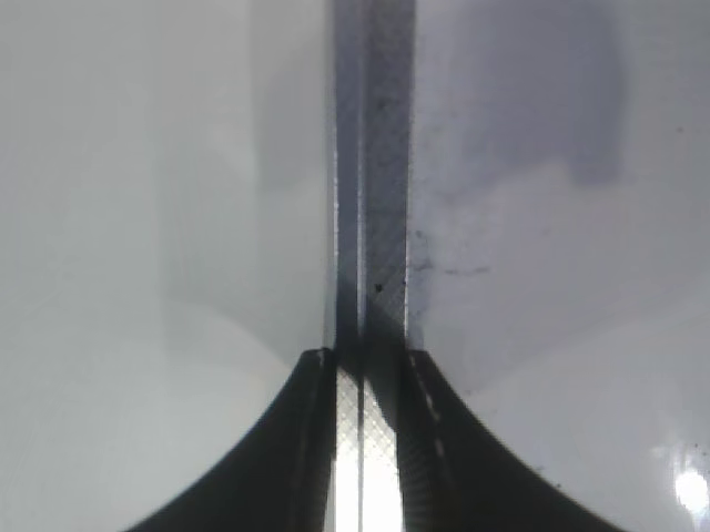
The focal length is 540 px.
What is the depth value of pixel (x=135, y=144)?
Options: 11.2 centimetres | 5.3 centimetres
11.2 centimetres
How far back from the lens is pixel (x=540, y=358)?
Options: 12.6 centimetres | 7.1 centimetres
12.6 centimetres
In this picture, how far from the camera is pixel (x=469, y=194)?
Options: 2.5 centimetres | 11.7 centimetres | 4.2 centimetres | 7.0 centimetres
11.7 centimetres
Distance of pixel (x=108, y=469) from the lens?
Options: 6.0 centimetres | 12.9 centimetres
12.9 centimetres
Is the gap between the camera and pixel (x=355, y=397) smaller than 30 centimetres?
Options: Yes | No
Yes
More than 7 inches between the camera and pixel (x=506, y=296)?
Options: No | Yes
No
